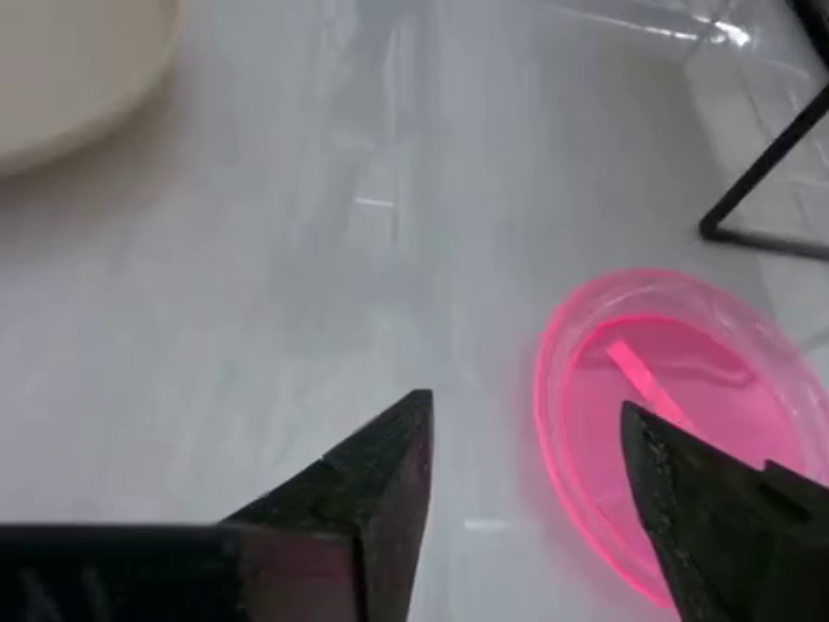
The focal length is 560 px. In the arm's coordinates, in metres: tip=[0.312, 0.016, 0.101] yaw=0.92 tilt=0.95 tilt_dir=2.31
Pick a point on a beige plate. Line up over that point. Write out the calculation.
Beige plate: pixel (35, 69)
Where the gripper would land: (424, 524)
Error right in the picture ~ -0.178 m
Error up in the picture ~ 0.169 m
Picture right, in the arm's axes = (cos(yaw), sin(yaw)) = (cos(0.92), sin(0.92)) = (0.606, 0.796)
Picture up, in the arm's axes = (-sin(yaw), cos(yaw)) = (-0.796, 0.606)
Move = error right * picture right + error up * picture up = -0.178 * (0.606, 0.796) + 0.169 * (-0.796, 0.606) = (-0.242, -0.039) m
Target = tip + move = (0.312, 0.016) + (-0.242, -0.039) = (0.070, -0.023) m
Distance to move = sqrt((-0.242)**2 + (-0.039)**2) = 0.245 m
Lined up before moving (within 0.02 m)? 0.245 >= 0.02, so no
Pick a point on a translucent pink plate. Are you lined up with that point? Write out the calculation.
Translucent pink plate: pixel (657, 342)
Where the gripper would land: (424, 524)
Error right in the picture ~ 0.108 m
Error up in the picture ~ 0.089 m
Picture right, in the arm's axes = (cos(yaw), sin(yaw)) = (cos(0.92), sin(0.92)) = (0.606, 0.796)
Picture up, in the arm's axes = (-sin(yaw), cos(yaw)) = (-0.796, 0.606)
Move = error right * picture right + error up * picture up = 0.108 * (0.606, 0.796) + 0.089 * (-0.796, 0.606) = (-0.005, 0.140) m
Target = tip + move = (0.312, 0.016) + (-0.005, 0.140) = (0.307, 0.156) m
Distance to move = sqrt((-0.005)**2 + 0.140**2) = 0.140 m
Lined up (within 0.02 m)? 0.140 >= 0.02, so no
